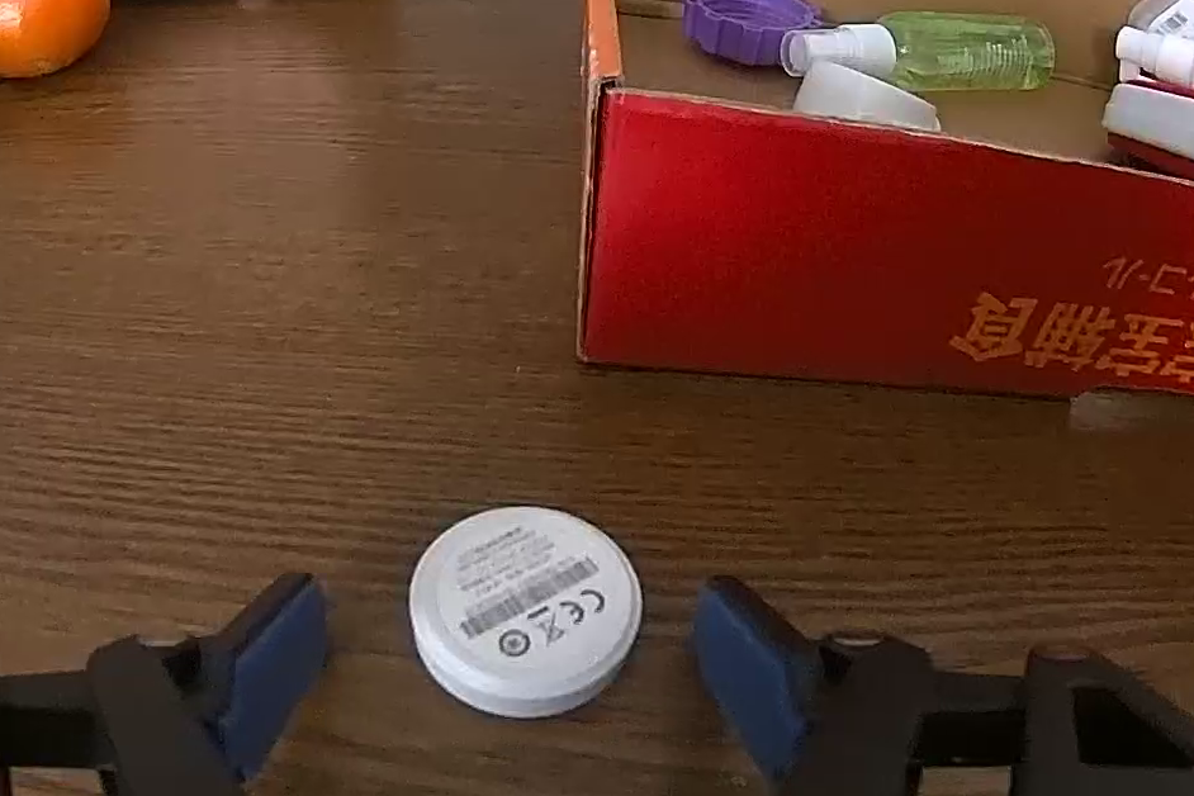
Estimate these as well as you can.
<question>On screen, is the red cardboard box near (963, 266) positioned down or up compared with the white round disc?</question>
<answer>up</answer>
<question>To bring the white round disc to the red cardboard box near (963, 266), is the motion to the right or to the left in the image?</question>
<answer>right</answer>
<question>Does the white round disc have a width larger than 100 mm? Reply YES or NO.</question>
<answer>NO</answer>
